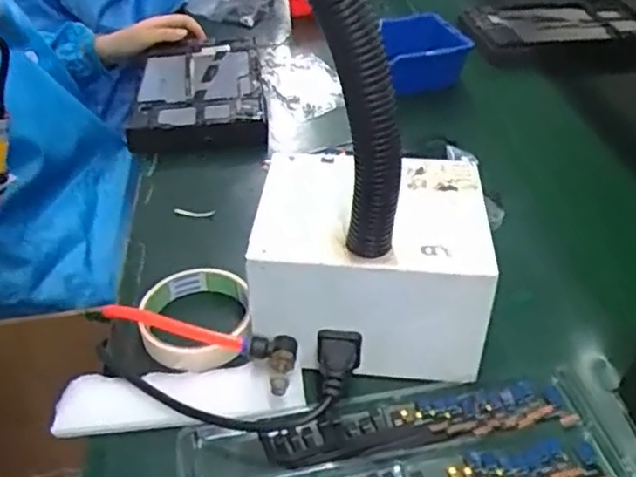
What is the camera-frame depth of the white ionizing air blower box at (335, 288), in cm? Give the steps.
Edge pixels: (246, 269), (498, 269)
Real span across the line of sight ≈ 18.3 cm
Span in pixels = 498 - 246 = 252 px
Focal length ≈ 640 px
Depth = focal length · real span / span in pixels = 640 · 18.3 / 252 = 46.5 cm
